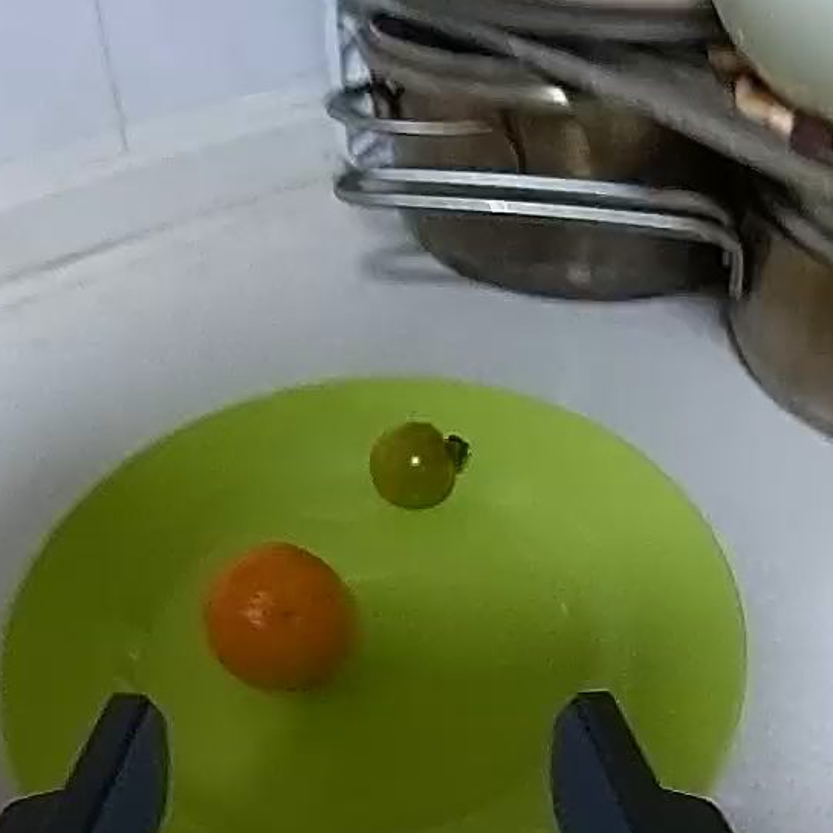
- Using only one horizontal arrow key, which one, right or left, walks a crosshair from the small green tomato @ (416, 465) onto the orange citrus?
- Left.
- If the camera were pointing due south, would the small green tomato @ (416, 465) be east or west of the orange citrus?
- West.
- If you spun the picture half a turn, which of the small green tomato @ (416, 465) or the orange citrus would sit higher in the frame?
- The orange citrus.
